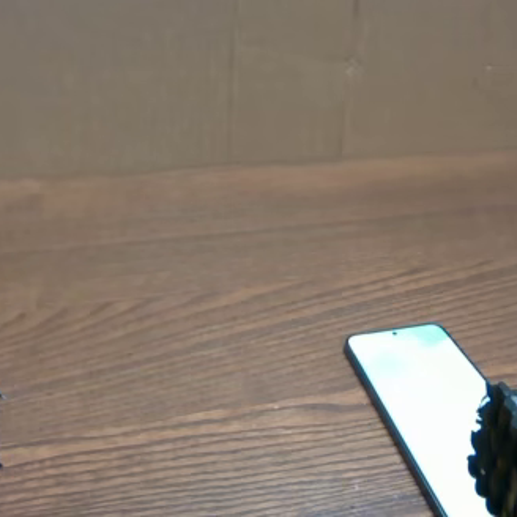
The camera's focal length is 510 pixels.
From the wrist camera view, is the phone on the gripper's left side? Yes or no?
No.

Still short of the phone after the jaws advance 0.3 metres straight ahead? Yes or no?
No.

